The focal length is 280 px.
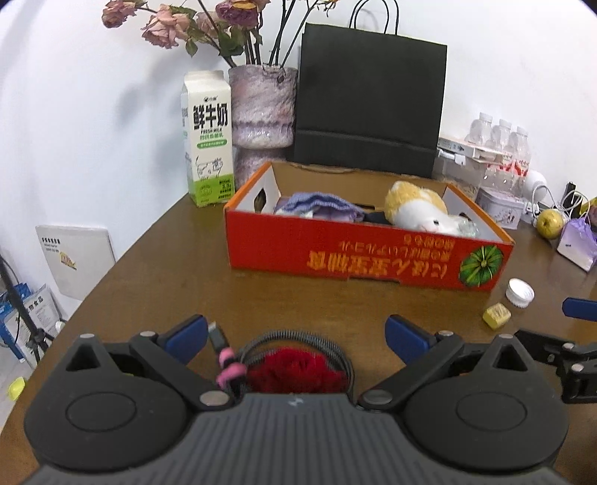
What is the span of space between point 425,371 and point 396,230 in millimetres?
201

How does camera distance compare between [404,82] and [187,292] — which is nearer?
[187,292]

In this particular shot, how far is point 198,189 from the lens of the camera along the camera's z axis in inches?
17.34

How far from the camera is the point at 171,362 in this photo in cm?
7.4

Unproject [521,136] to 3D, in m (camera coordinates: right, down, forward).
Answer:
(0.536, -0.267, 0.461)

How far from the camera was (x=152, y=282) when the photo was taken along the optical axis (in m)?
0.275

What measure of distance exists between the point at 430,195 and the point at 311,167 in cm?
20.8

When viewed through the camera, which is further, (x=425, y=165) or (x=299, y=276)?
(x=425, y=165)

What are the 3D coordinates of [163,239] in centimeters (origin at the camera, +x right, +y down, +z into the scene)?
(-18.5, -1.3, 35.6)

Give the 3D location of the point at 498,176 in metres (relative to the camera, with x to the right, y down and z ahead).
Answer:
(0.461, -0.166, 0.499)

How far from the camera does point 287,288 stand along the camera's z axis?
0.280 meters

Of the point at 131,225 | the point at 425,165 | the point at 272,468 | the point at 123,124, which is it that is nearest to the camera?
the point at 272,468

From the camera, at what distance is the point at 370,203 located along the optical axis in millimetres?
475

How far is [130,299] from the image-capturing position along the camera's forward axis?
24.8 cm

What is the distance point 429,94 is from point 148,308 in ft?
1.667

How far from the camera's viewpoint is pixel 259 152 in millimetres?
461

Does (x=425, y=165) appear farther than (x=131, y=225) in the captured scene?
No

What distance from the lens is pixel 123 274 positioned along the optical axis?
28.1 cm

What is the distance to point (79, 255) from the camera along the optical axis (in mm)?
732

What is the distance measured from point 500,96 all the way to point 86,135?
1.053m

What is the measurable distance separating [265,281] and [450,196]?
1.152 feet

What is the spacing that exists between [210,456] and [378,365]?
188 mm

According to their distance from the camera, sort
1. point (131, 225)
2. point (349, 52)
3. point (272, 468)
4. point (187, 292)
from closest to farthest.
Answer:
point (272, 468) → point (187, 292) → point (349, 52) → point (131, 225)
